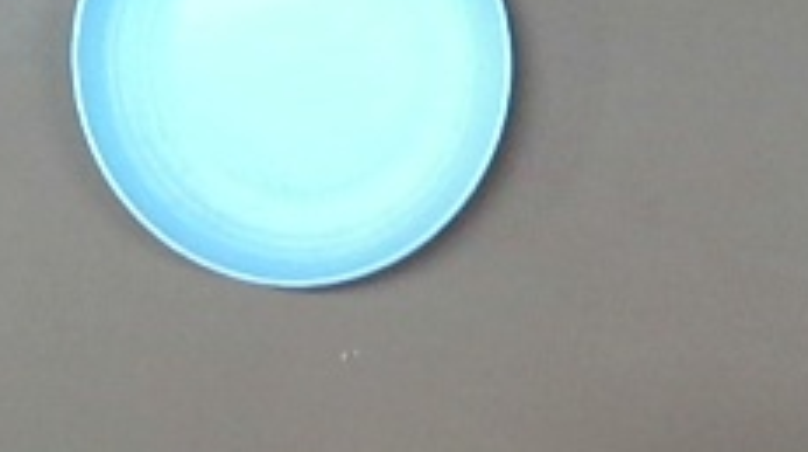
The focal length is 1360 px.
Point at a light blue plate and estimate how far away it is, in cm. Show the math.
Pixel: (292, 12)
Endpoints: (75, 61), (508, 61)
Span in pixels = 508 - 75 = 433 px
True span ≈ 19.7 cm
Depth = focal length * true span / span in pixels = 1360 * 19.7 / 433 = 61.9 cm
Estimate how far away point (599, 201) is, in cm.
64.0
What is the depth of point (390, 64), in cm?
62.2
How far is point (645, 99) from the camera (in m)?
0.631
